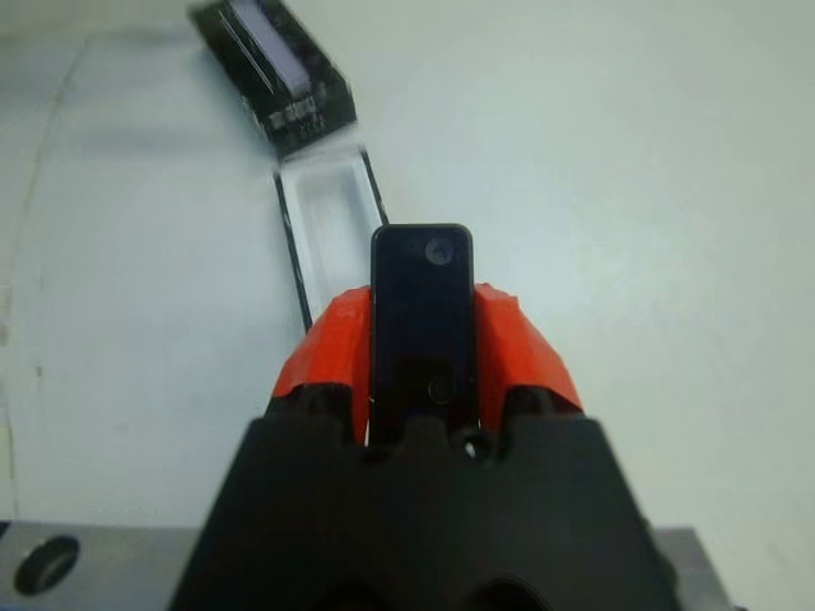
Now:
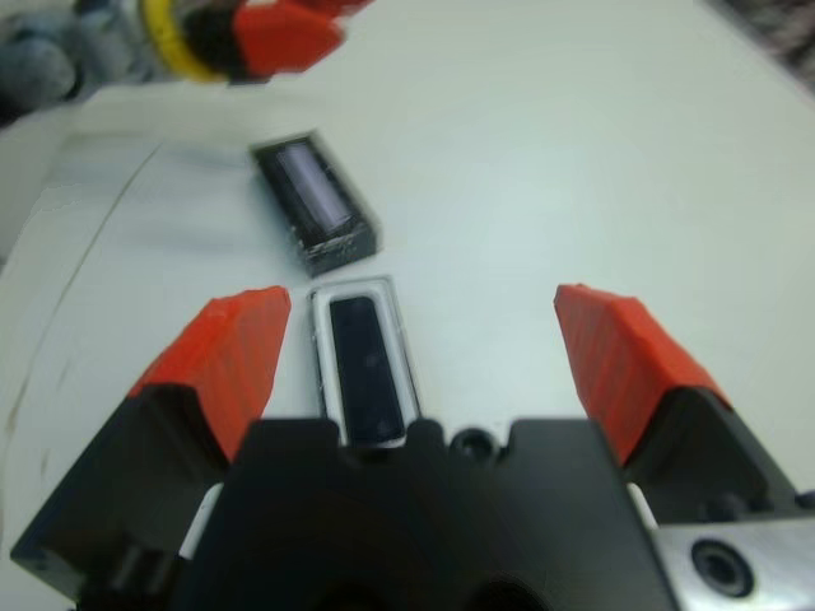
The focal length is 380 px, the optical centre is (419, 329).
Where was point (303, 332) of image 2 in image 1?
[277, 225]
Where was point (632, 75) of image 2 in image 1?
out of view
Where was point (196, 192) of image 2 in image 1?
[139, 79]
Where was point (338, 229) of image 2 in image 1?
[295, 93]
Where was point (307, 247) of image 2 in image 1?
[262, 119]
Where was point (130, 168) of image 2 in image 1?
[67, 64]
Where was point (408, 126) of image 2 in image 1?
out of view
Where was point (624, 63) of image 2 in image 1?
out of view
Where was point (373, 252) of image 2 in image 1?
[344, 123]
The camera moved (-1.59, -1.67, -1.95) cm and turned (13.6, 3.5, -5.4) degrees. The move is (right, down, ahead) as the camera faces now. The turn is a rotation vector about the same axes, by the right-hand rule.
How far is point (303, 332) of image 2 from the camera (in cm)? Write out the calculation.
In image 1: (277, 225)
Lens distortion: small
Without the rotation = (277, 225) rotated by (-13.6, -3.5, 5.4) degrees = (262, 303)
Parallax in x = 262 - 303 = -41 px
Pixels from centre = 262 - 419 = -157 px
Depth = (focal length * move right - pixels from centre * move ahead) / parallax = (380 * (-1.59) - (-157) * (-1.95)) / (-41) = (-604.2 - 306.15) / (-41) = -910.35 / (-41) = 22.2 cm
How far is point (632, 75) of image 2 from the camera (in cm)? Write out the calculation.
In image 1: out of view, so can't triangulate
Depth by eye ~ 41.7 cm
